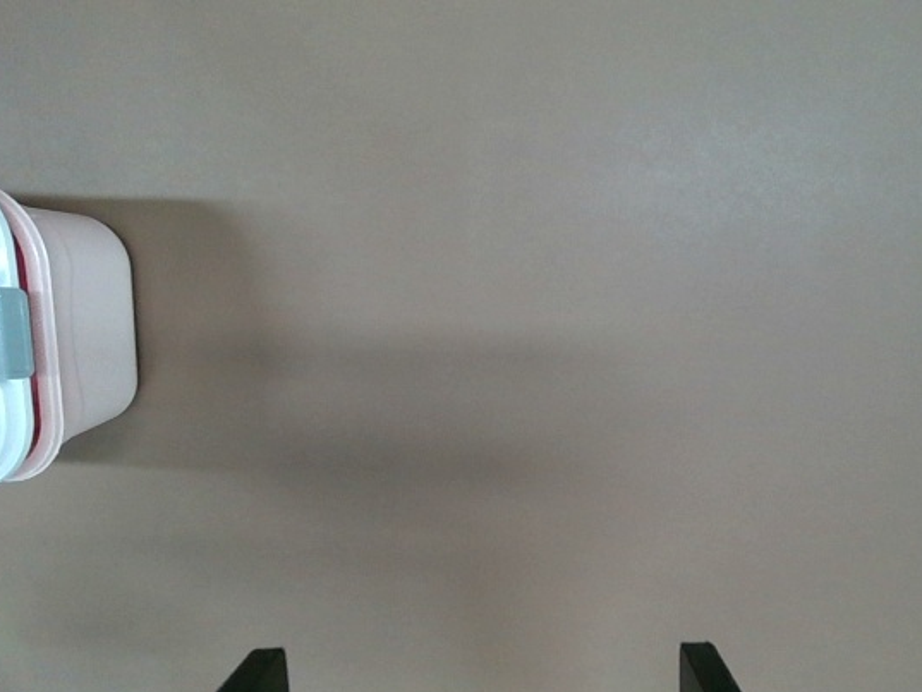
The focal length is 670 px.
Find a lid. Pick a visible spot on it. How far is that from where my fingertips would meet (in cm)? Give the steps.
Where the fingertips would meet: at (485, 656), depth ≈ 16.4 cm
Lid: at (4, 339), depth ≈ 46.5 cm
Ahead = object depth - fingertip depth = 46.5 - 16.4 = 30.1 cm
Right of the fingertips ≈ -36.0 cm
Down from the fingertips ≈ -11.3 cm
Distance = √(ahead² + right² + down²) = √(30.1² + (-36.0)² + (-11.3)²) = 48.3 cm
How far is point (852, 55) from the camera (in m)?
0.526
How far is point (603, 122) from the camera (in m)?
0.558
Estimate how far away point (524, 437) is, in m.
0.636
